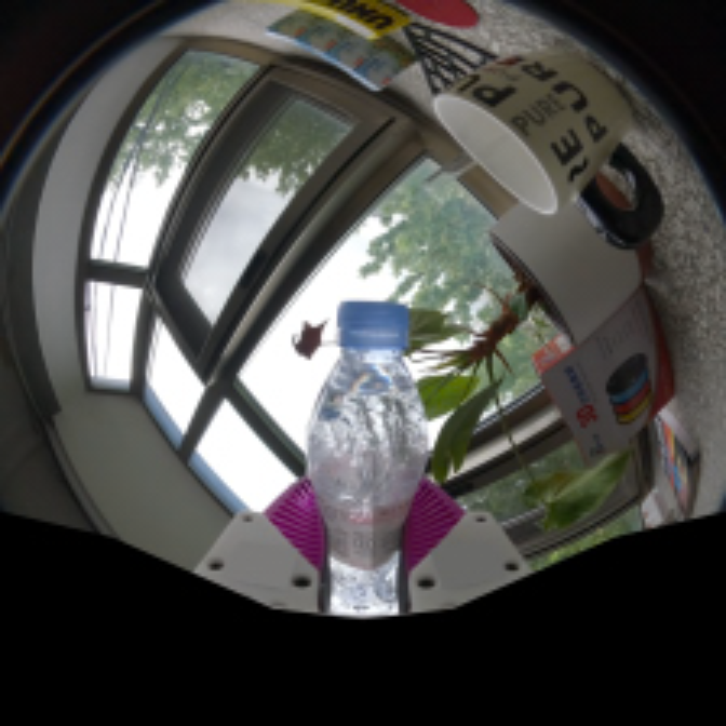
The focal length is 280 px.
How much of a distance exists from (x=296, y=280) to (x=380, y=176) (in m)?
0.365

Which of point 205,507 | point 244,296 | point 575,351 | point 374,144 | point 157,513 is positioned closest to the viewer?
point 575,351

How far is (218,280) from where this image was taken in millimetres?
881

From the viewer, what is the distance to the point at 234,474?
4.666 feet

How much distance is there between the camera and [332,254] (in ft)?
2.350

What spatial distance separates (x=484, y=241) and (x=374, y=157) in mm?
320

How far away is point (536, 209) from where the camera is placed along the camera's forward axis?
0.402ft

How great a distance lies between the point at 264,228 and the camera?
742 mm

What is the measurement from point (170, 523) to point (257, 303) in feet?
5.344

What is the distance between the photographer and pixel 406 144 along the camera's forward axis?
0.516m

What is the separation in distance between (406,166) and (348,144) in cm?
15.1

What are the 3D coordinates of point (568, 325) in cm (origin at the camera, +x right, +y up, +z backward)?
(19.1, 3.4, -21.0)

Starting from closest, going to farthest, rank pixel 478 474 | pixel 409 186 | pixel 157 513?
pixel 409 186
pixel 478 474
pixel 157 513

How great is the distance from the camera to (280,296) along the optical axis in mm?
796

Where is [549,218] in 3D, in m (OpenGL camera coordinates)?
(0.172, 0.132, -0.193)

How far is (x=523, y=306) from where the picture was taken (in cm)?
25.5

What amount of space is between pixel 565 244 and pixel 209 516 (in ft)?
7.152

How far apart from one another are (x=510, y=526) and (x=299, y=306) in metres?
1.061

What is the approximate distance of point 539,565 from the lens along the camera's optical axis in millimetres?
729

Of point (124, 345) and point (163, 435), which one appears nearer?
point (124, 345)

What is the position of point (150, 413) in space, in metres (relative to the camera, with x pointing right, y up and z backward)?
(-1.555, -0.374, -1.607)

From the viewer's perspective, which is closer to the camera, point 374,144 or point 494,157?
point 494,157

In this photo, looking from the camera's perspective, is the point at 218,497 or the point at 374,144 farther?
the point at 218,497
